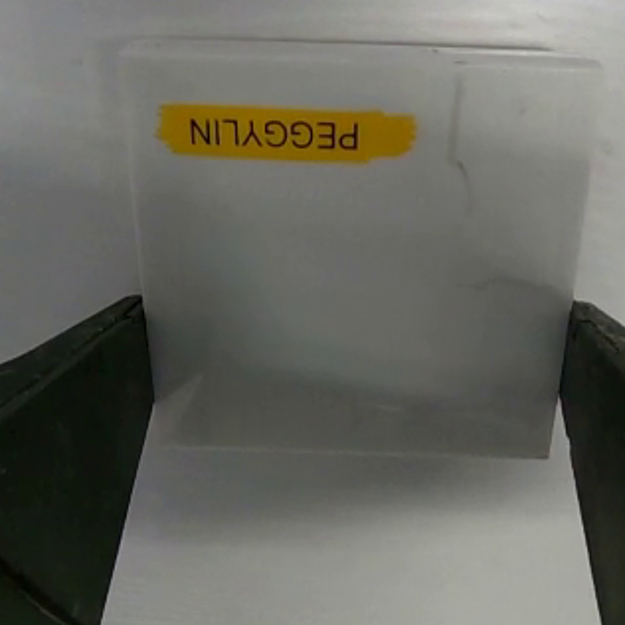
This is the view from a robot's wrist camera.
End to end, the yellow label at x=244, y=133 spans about 0.040 meters.
